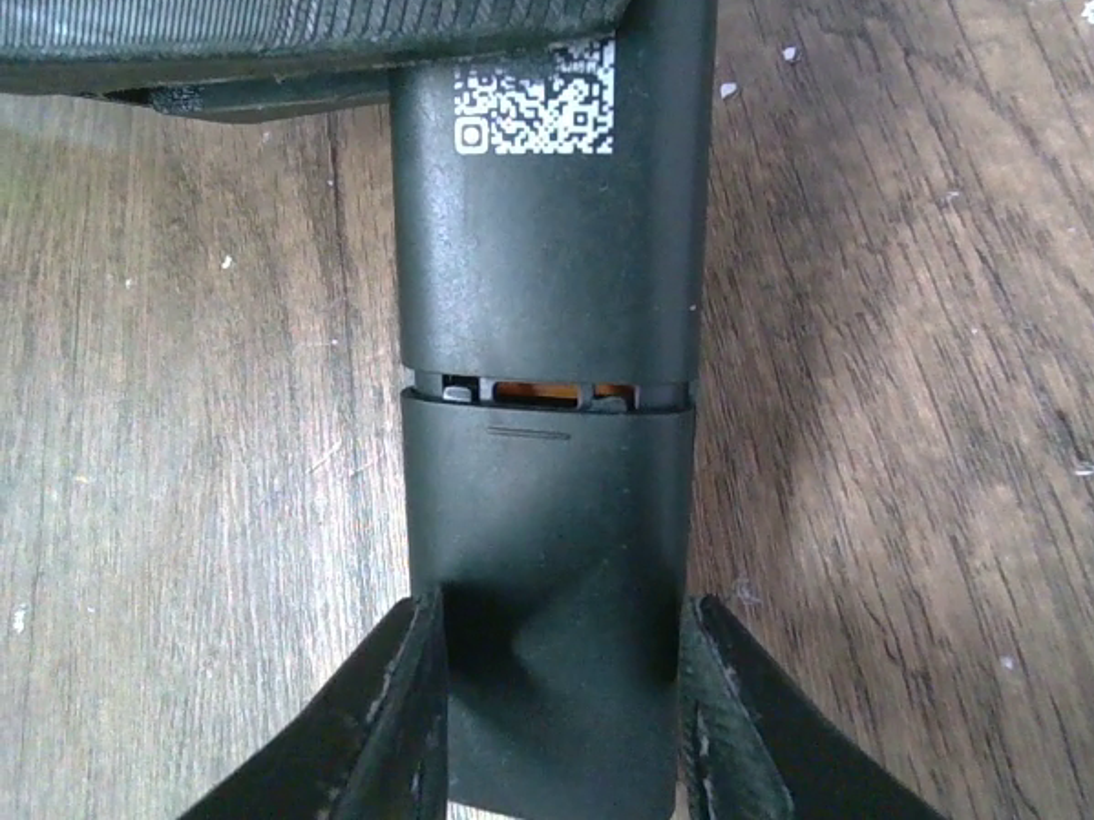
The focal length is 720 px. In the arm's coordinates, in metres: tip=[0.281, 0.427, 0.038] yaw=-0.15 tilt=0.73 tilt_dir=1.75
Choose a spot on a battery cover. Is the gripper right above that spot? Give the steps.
Battery cover: pixel (548, 546)
Spot straight below the gripper: (592, 638)
Offset right in the image ≈ -0.003 m
Offset up in the image ≈ 0.013 m
Image right, in the arm's axes = (cos(yaw), sin(yaw)) = (cos(-0.15), sin(-0.15)) = (0.989, -0.149)
Image up, in the arm's axes = (-sin(yaw), cos(yaw)) = (0.149, 0.989)
Move = offset right * image right + offset up * image up = -0.003 * (0.989, -0.149) + 0.013 * (0.149, 0.989) = (-0.001, 0.013) m
Target = tip + move = (0.281, 0.427) + (-0.001, 0.013) = (0.280, 0.440) m
Distance to move = sqrt((-0.001)^2 + 0.013^2) = 0.013 m
Lined up (within 0.02 m)? 0.013 < 0.02, so yes
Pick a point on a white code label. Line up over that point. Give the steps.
White code label: pixel (534, 97)
Spot straight below the gripper: (592, 638)
Offset right in the image ≈ 0.002 m
Offset up in the image ≈ 0.061 m
Image right, in the arm's axes = (cos(yaw), sin(yaw)) = (cos(-0.15), sin(-0.15)) = (0.989, -0.149)
Image up, in the arm's axes = (-sin(yaw), cos(yaw)) = (0.149, 0.989)
Move = offset right * image right + offset up * image up = 0.002 * (0.989, -0.149) + 0.061 * (0.149, 0.989) = (0.011, 0.060) m
Target = tip + move = (0.281, 0.427) + (0.011, 0.060) = (0.292, 0.487) m
Distance to move = sqrt(0.011^2 + 0.060^2) = 0.061 m
Lined up before the move (within 0.02 m)? 0.061 >= 0.02, so no
